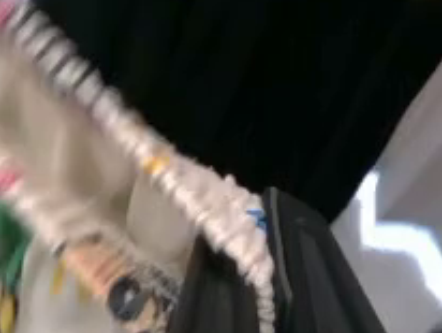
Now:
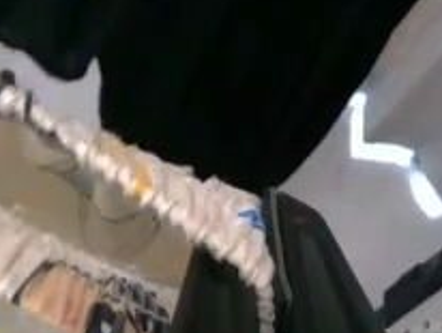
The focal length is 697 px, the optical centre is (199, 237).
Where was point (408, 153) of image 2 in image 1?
[420, 234]
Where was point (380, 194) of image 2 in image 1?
[394, 279]
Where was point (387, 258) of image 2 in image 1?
out of view
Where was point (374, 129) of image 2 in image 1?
[389, 214]
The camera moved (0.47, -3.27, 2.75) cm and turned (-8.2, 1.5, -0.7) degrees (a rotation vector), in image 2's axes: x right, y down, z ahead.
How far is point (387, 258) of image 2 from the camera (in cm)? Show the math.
In image 1: out of view, so can't triangulate
Depth ≈ 133.3 cm
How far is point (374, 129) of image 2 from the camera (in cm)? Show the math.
In image 1: (389, 214)
Lens distortion: small
Without the rotation = (389, 214) rotated by (8.2, -1.5, 0.7) degrees = (373, 116)
Parallax in y = 116 - 129 = -13 px
Pixels from centre = 116 - 237 = -121 px
Depth = (focal length * move down - pixels from centre * move ahead) / parallax = (697 * (-3.27) - (-121) * 2.75) / (-13) = (-2279.19 - (-332.75)) / (-13) = -1946.44 / (-13) = 149.7 cm
